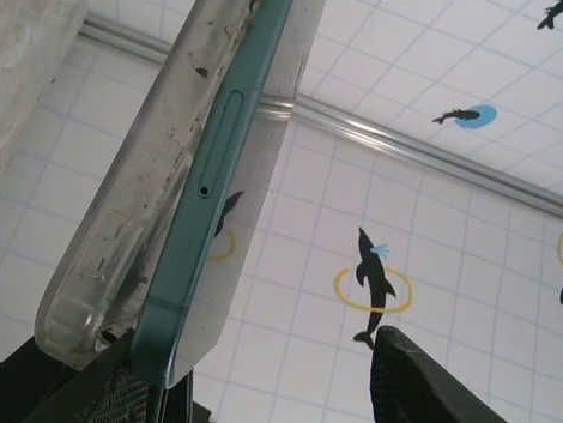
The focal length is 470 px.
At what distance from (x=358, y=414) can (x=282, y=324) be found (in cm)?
17.2

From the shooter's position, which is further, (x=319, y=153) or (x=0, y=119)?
(x=319, y=153)

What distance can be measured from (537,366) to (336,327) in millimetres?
369

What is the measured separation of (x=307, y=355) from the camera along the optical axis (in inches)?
27.77

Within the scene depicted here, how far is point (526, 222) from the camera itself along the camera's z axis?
89.4cm

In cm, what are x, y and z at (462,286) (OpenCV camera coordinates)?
(30.7, 12.7, 81.8)

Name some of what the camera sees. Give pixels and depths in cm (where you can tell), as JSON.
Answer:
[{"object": "teal phone", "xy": [219, 177], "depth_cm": 8.1}, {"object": "clear case", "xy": [129, 227]}]

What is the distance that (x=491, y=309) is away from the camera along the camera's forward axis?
82.3 centimetres

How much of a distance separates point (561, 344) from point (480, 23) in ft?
1.92

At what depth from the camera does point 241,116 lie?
0.272ft

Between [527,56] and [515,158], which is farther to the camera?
[515,158]

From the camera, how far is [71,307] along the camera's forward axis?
0.08m

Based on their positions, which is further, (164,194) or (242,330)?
(242,330)

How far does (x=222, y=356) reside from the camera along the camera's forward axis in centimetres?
66.6

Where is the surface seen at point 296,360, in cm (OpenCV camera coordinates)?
(2.1, 21.6, 69.8)

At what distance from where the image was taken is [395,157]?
0.84m

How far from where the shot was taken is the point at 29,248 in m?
0.62

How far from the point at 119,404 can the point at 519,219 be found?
93.8cm
